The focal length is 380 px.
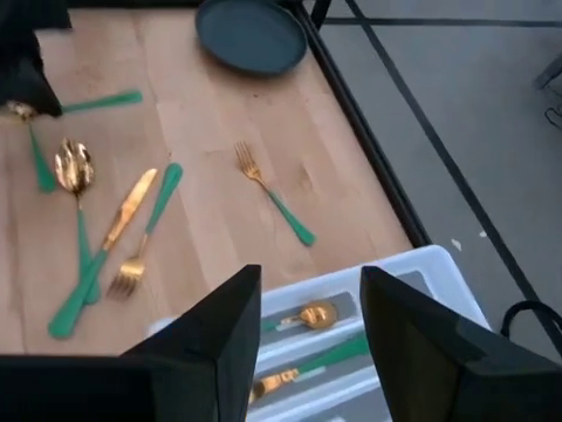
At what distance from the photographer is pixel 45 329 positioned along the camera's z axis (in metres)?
0.382

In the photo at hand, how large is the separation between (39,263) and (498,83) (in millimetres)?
2708

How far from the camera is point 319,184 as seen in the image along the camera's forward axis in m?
0.561

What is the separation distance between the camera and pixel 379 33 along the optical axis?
7.641 ft

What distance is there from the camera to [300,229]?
1.689 ft

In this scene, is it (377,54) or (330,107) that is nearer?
(330,107)

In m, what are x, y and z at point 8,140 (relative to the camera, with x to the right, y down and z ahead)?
(-0.344, -0.089, 0.470)

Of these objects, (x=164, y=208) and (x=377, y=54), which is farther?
(x=377, y=54)

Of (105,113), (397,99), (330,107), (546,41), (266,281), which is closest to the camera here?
(266,281)

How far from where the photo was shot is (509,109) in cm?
228.2

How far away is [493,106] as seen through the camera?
2259 millimetres

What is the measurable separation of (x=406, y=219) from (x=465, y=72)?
2.223 metres

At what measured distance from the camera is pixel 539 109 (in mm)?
2357

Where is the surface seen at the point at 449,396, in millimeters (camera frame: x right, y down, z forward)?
(28, 31, 63)

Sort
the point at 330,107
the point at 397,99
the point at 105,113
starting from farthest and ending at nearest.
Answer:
the point at 397,99
the point at 330,107
the point at 105,113

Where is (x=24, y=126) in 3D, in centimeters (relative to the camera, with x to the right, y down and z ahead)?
(-33.4, -11.0, 48.4)

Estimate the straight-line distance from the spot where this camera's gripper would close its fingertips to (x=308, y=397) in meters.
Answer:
0.340

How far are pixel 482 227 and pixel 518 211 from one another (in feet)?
0.894

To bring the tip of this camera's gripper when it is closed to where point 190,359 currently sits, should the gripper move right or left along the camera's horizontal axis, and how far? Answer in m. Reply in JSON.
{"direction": "left", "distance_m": 0.023}

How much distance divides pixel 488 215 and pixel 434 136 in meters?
0.486

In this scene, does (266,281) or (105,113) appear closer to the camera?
(266,281)

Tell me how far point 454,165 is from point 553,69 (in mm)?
1178

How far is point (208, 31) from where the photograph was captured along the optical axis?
0.631 m

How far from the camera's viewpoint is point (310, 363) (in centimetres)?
42.9

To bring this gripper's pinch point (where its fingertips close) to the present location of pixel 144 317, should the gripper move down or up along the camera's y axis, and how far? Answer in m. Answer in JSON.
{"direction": "down", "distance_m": 0.097}

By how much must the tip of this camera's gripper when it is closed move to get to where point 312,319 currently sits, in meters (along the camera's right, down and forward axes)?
(0.027, 0.110, 0.340)

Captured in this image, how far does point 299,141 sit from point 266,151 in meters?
0.060
